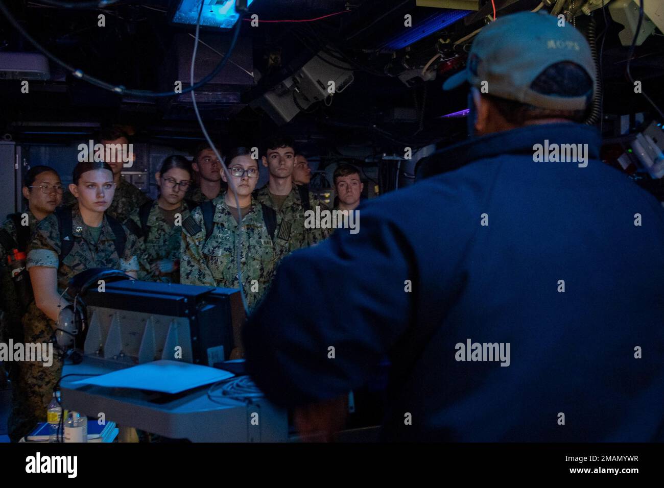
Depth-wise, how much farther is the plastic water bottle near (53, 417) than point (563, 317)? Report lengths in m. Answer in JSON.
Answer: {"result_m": 0.89}
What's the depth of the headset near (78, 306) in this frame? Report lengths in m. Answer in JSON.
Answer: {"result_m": 2.21}
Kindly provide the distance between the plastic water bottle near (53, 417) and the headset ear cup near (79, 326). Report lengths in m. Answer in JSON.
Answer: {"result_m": 0.34}
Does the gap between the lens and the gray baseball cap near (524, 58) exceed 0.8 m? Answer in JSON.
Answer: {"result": true}
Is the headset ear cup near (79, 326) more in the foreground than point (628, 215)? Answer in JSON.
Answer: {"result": false}
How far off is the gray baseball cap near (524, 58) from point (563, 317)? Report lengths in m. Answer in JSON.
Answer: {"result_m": 0.44}
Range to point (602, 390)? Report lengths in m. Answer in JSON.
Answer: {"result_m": 1.53}
